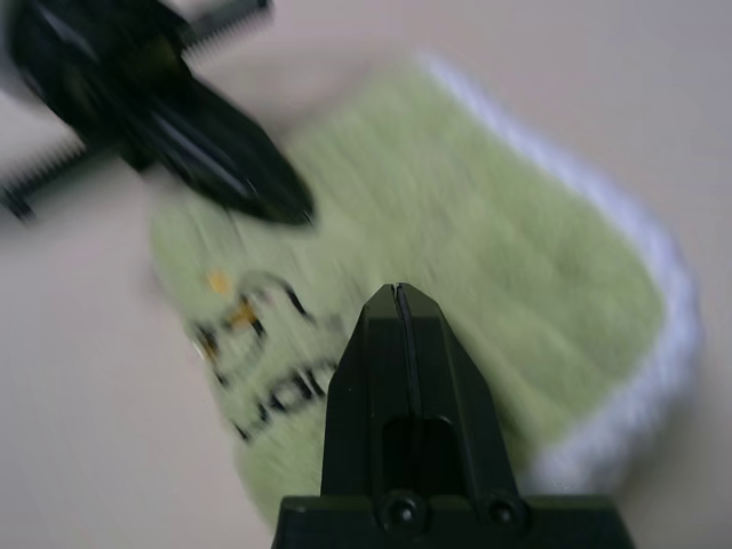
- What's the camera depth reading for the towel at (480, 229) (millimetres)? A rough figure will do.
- ~148 millimetres
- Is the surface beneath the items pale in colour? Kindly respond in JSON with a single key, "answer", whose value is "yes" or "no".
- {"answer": "yes"}
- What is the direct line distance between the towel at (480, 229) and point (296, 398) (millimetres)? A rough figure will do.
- ~80 millimetres
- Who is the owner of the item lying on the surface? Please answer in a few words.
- The photo cannot show that.
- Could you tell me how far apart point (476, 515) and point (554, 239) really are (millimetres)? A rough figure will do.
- ~100 millimetres
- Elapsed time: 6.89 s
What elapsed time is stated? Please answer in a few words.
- 6.89 s
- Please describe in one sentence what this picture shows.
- The picture shows a blurred, light green cloth with a whitish border and dark lettering, with black gripper-like mechanical parts above it.
